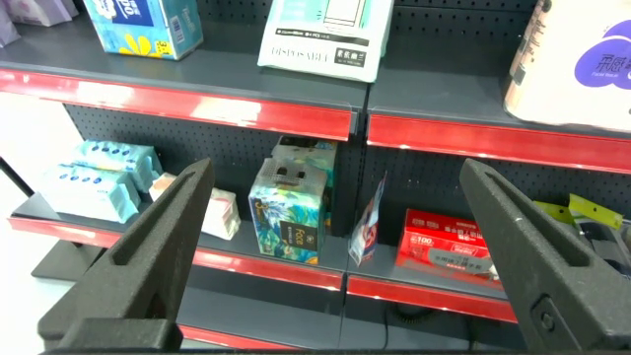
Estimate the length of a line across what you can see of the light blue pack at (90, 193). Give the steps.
True span ≈ 11.4 cm
Edge pixels: (86, 216), (95, 169)
Span in the image = √((95 − 86)² + (216 − 169)²) = 48 px
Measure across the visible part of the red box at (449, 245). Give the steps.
True span ≈ 10.5 cm
Edge pixels: (445, 267), (455, 218)
Span in the image = √((455 − 445)² + (267 − 218)²) = 50 px
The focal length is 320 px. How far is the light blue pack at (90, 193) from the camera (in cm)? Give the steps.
Depth = focal length × true span ÷ span in the image = 320 × 11.4 ÷ 48 = 76.0 cm
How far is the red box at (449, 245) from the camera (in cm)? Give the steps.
Depth = focal length × true span ÷ span in the image = 320 × 10.5 ÷ 50 = 67.2 cm
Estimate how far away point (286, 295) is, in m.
1.033
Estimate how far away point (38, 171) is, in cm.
107.8
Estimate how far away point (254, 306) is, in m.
1.005
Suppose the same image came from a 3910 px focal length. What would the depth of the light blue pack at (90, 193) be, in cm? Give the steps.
Depth = focal length × true span ÷ span in the image = 3910 × 11.4 ÷ 48 = 928.6 cm
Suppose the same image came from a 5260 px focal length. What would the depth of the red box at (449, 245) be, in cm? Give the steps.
Depth = focal length × true span ÷ span in the image = 5260 × 10.5 ÷ 50 = 1104.6 cm
